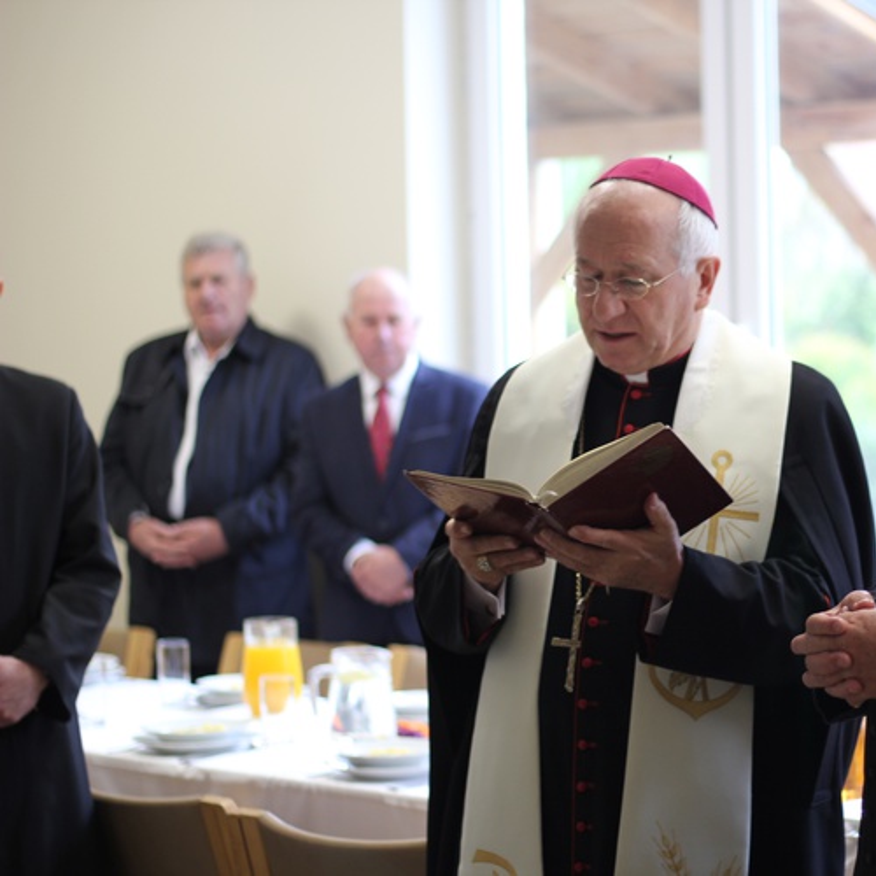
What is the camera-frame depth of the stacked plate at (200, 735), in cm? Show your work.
Edge pixels: (134, 737), (251, 737)
Real span parallel to the image plane ≈ 27.9 cm
Apparent span = 251 - 134 = 117 px
Focal length ≈ 1630 px
Depth = focal length · real span / apparent span = 1630 · 27.9 / 117 = 388.7 cm
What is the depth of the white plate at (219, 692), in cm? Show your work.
Edge pixels: (196, 690), (243, 690)
Real span parallel to the image plane ≈ 12.9 cm
Apparent span = 243 - 196 = 47 px
Depth = focal length · real span / apparent span = 1630 · 12.9 / 47 = 447.4 cm
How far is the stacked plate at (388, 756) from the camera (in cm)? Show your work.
Edge pixels: (338, 757), (428, 748)
Real span parallel to the image plane ≈ 19.4 cm
Apparent span = √((428 - 338)² + (757 - 748)²) = 90 px
Depth = focal length · real span / apparent span = 1630 · 19.4 / 90 = 351.4 cm
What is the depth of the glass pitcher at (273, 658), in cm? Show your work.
Edge pixels: (251, 617), (259, 717)
Real span parallel to the image plane ≈ 25.5 cm
Apparent span = √((259 - 251)² + (717 - 617)²) = 100 px
Depth = focal length · real span / apparent span = 1630 · 25.5 / 100 = 415.6 cm
